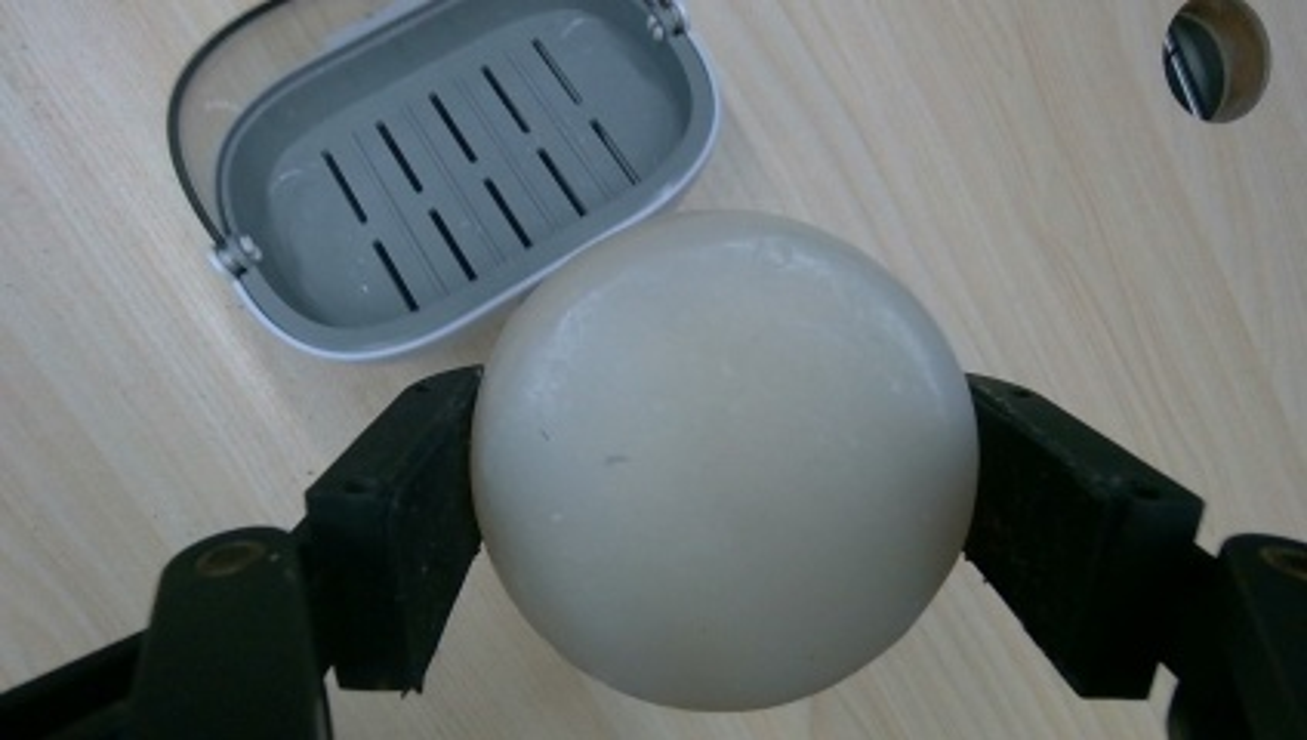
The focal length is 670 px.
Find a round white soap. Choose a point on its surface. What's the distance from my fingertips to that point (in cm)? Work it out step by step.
Where the fingertips would meet: at (705, 408), depth ≈ 11.2 cm
Round white soap: at (722, 433), depth ≈ 7.7 cm
Ahead = object depth - fingertip depth = 7.7 - 11.2 = -3.5 cm
Right of the fingertips ≈ -0.1 cm
Down from the fingertips ≈ 0.1 cm
Straight-line distance = sqrt(ahead^2 + right^2 + down^2) = sqrt((-3.5)^2 + (-0.1)^2 + 0.1^2) = 3.5 cm
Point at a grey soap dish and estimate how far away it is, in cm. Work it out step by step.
Position in the image: (420, 143)
Opposite edges: (183, 180), (688, 180)
Apparent size = 688 - 183 = 505 px
True size ≈ 11.7 cm
Distance = focal length * true size / apparent size = 670 * 11.7 / 505 = 15.5 cm
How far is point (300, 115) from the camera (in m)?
0.167
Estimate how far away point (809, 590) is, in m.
0.080
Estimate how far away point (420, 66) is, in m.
0.175
